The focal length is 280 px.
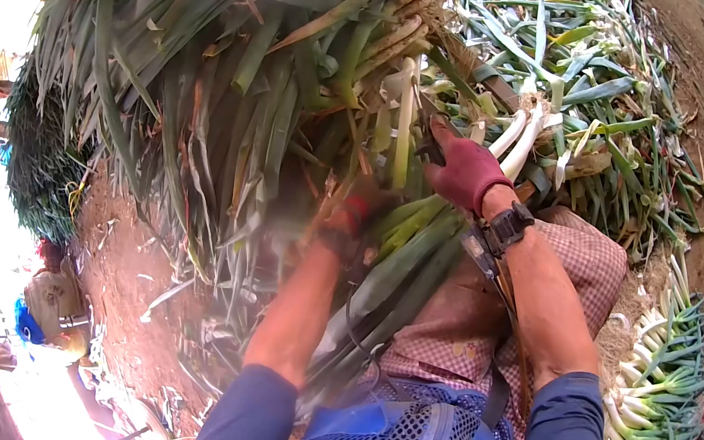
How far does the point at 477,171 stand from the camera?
30.1cm

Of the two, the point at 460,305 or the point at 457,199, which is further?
the point at 460,305

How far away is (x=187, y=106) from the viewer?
0.38 m

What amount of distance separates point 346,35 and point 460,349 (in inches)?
21.26

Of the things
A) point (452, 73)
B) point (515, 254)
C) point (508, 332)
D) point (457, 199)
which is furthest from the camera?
point (452, 73)

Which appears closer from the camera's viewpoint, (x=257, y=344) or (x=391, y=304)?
(x=257, y=344)

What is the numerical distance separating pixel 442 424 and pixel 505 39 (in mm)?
868

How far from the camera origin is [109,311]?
47.46 inches

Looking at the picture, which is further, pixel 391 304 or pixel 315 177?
pixel 315 177

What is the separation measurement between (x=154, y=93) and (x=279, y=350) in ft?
1.54

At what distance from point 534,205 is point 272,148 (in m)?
0.56

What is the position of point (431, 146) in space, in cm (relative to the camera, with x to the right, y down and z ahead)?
(11.5, -10.6, 38.6)

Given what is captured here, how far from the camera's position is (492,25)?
2.098 ft

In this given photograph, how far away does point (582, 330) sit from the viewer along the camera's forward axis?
0.616 feet

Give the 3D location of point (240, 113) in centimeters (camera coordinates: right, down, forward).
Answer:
(-18.5, -17.7, 42.0)

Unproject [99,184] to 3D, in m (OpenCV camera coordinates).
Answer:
(-1.632, -0.215, 1.268)

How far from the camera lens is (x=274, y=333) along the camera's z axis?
0.969 ft

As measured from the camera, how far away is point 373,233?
1.339 ft

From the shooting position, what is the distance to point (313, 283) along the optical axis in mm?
335

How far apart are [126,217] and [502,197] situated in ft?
5.26

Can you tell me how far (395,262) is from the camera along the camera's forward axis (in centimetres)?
38.6

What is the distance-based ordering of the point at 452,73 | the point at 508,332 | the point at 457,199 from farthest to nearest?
the point at 452,73, the point at 508,332, the point at 457,199

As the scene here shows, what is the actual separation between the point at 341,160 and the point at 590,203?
0.64m
